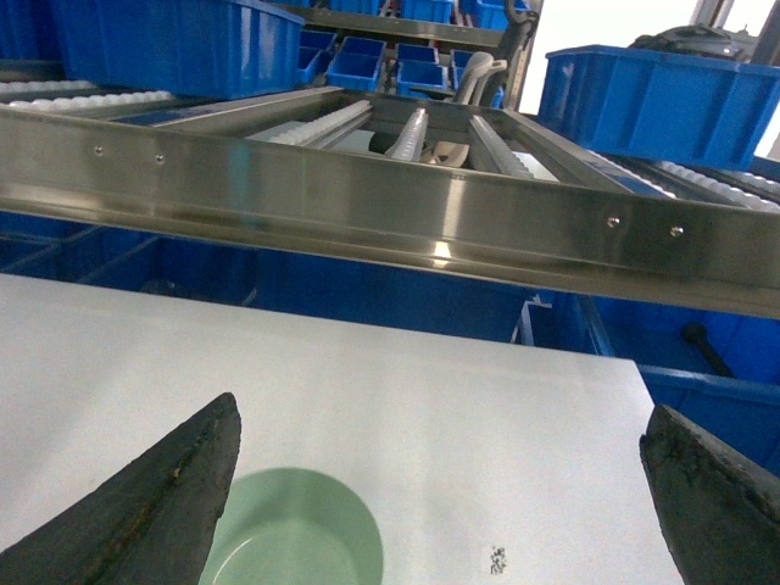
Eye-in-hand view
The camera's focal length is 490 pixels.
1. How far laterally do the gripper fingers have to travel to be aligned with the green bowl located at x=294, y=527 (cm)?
Left 8.2 cm.
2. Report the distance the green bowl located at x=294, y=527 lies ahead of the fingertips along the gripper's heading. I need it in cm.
12.9 cm.
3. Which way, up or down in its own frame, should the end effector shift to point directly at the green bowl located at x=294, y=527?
Down.
